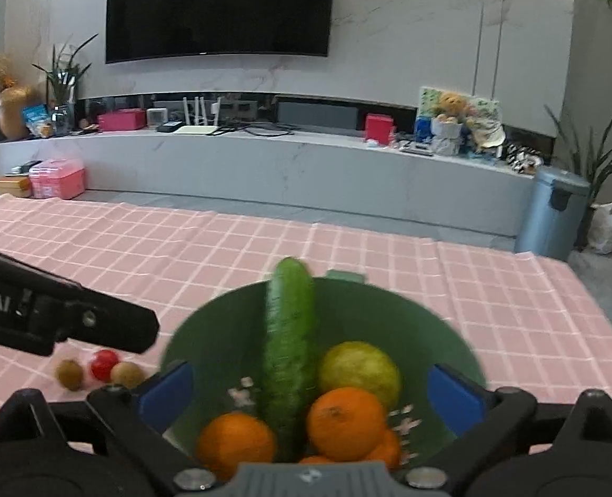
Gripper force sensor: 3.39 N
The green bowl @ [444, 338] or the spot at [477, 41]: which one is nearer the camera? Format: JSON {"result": "green bowl @ [444, 338]"}
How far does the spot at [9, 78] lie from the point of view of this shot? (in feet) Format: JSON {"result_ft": 6.2}
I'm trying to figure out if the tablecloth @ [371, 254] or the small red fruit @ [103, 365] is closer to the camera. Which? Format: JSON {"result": "small red fruit"}
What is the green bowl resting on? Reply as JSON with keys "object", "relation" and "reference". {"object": "green bowl", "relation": "on", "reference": "tablecloth"}
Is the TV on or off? Off, screen dark
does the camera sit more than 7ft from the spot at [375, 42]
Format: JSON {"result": false}
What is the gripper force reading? 3.39 N
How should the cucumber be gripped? Grip it gently around its middle with the jaws across its narrow width, so it isn't crushed.
